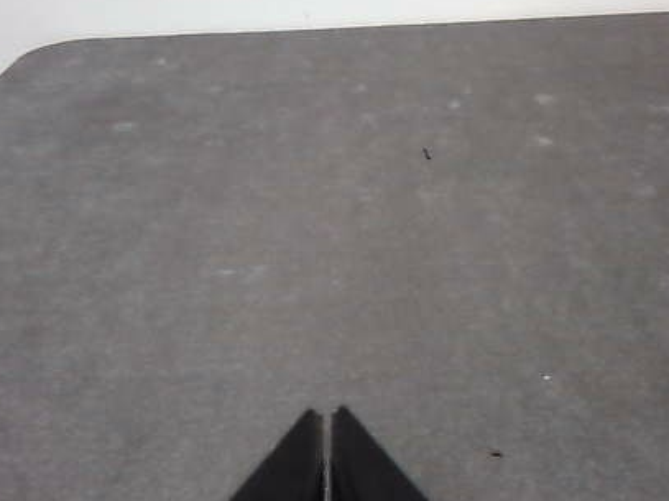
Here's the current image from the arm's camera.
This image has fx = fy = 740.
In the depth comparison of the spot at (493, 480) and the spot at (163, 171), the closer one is the spot at (493, 480).
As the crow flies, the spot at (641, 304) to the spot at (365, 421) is 14.2cm.
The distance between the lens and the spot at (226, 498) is 25.3cm.
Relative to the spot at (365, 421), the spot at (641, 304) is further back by 5.4cm.
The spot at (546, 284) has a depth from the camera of 34.8cm.
